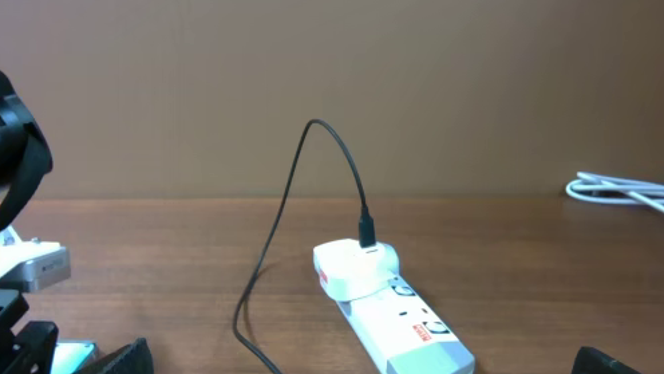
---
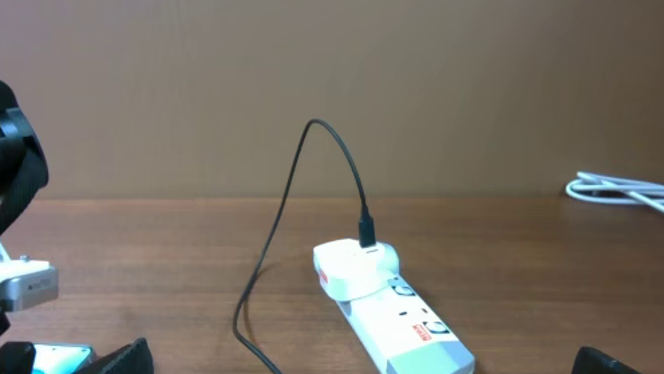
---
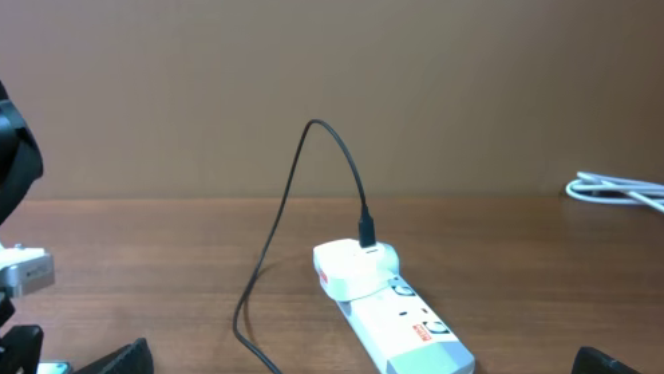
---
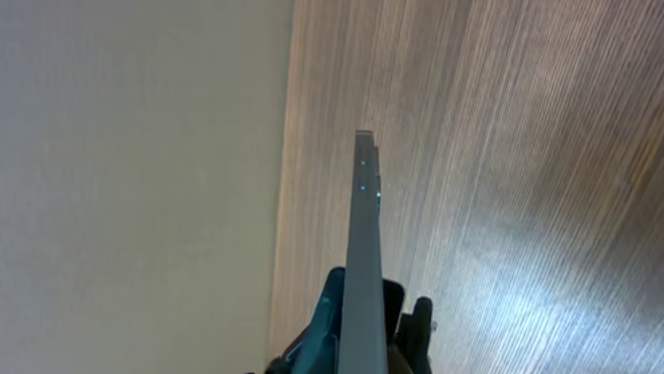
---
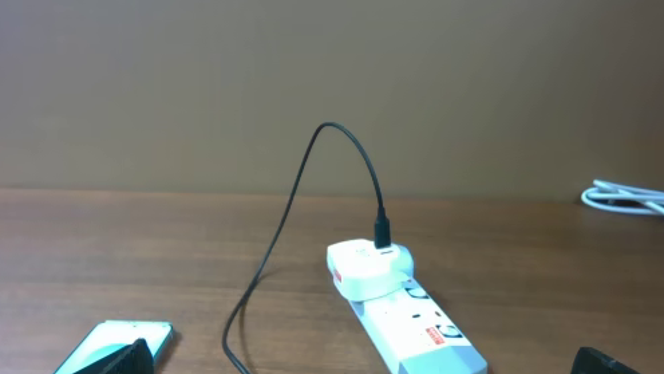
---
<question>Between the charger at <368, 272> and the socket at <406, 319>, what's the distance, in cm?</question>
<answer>5.0 cm</answer>
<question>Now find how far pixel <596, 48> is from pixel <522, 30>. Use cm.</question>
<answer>10.2 cm</answer>
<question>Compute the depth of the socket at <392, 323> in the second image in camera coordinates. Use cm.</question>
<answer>34.4 cm</answer>
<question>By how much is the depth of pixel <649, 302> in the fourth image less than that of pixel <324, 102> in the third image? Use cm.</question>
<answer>34.8 cm</answer>
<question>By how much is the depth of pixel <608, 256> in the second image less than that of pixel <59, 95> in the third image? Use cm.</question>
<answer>15.1 cm</answer>
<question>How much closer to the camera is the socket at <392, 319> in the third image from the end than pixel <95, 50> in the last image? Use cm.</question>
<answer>25.6 cm</answer>
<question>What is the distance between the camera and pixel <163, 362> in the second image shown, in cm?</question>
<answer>35.1 cm</answer>
